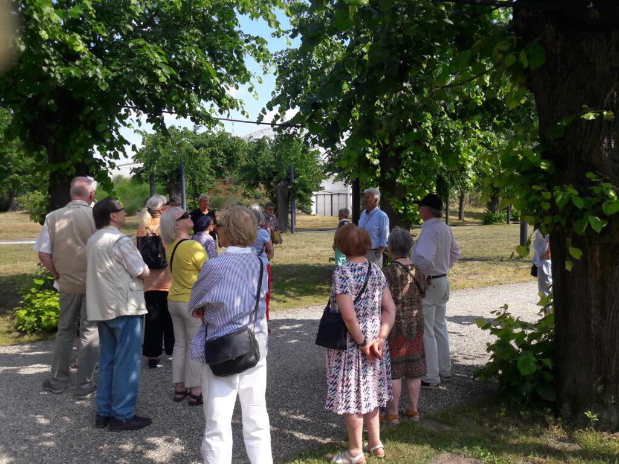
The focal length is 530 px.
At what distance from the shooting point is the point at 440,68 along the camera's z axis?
560 cm

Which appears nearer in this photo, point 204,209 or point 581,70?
point 581,70

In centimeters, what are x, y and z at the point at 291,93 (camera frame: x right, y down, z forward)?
(-30, -223, 853)

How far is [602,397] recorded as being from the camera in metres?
3.96

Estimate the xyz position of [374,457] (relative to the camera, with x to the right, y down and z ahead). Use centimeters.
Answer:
(45, 156, 367)

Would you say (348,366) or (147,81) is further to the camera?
(147,81)

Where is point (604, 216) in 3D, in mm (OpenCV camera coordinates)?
(2073, -108, 3711)

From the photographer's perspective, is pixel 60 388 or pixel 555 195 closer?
pixel 555 195

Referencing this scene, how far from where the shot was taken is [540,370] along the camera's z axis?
14.2 feet

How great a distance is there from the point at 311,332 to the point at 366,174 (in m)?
3.61

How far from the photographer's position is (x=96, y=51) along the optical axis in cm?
809

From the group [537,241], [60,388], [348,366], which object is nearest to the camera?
[348,366]

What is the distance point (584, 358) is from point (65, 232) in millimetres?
4595

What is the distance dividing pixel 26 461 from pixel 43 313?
3.92 m

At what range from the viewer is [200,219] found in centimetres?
566

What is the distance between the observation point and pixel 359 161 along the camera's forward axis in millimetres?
9633

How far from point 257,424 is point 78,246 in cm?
280

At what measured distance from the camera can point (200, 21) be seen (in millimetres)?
8992

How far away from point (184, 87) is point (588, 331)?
6.72m

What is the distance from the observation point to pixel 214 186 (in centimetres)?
3192

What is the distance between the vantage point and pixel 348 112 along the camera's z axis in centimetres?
440

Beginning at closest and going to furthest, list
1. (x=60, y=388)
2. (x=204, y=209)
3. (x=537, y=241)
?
(x=60, y=388), (x=537, y=241), (x=204, y=209)

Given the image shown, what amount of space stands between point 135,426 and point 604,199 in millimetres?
3861
